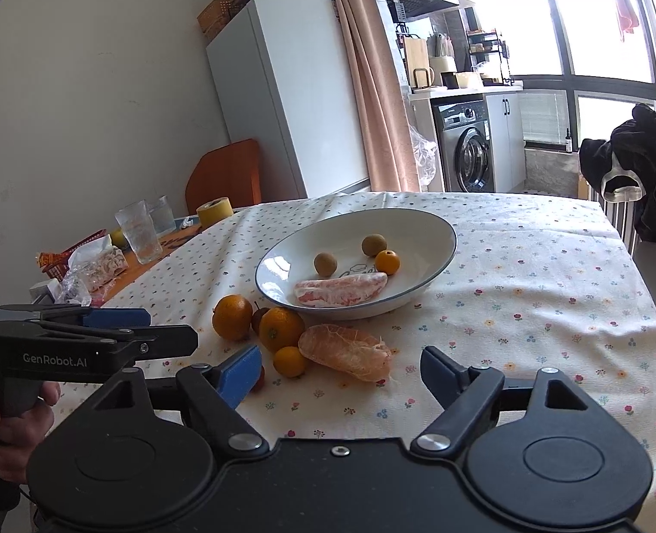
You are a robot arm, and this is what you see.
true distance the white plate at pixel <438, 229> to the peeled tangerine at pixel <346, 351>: 7 inches.
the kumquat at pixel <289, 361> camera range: 9 inches.
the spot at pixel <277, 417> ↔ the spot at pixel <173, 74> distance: 62 inches.
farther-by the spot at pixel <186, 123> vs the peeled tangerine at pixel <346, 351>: 43 inches.
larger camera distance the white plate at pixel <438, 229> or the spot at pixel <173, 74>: The spot at pixel <173, 74>.
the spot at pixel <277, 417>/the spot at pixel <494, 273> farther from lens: The spot at pixel <494, 273>.
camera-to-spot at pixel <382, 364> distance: 8 inches.
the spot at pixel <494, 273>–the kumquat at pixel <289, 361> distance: 8 inches.
